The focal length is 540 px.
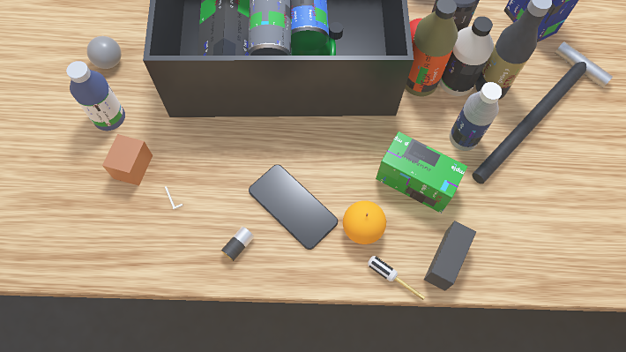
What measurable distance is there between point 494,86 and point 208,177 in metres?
0.482

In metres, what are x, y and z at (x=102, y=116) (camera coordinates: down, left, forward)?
(-0.097, 0.345, 0.897)

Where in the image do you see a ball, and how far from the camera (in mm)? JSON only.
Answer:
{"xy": [104, 52], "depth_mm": 942}

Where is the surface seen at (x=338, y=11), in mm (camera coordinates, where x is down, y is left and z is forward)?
(-319, -49, 1045)

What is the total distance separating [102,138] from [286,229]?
1.174 ft

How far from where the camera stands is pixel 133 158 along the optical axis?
2.822ft

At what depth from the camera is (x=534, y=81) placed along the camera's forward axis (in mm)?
994

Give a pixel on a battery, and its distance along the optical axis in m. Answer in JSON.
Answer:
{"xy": [237, 243], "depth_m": 0.838}

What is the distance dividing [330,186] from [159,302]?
79.6cm

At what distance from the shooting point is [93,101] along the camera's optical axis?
0.854 m

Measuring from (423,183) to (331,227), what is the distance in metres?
0.163

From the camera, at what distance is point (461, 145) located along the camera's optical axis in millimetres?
920

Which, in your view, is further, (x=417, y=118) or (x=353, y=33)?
(x=353, y=33)

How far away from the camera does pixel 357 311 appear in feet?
4.834

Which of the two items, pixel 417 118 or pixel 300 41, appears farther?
pixel 417 118

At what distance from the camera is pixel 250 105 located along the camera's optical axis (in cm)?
91.8

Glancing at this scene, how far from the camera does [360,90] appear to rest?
0.880m

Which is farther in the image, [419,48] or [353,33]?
[353,33]

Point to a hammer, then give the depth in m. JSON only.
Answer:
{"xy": [543, 108], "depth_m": 0.942}

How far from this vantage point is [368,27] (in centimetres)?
103.1
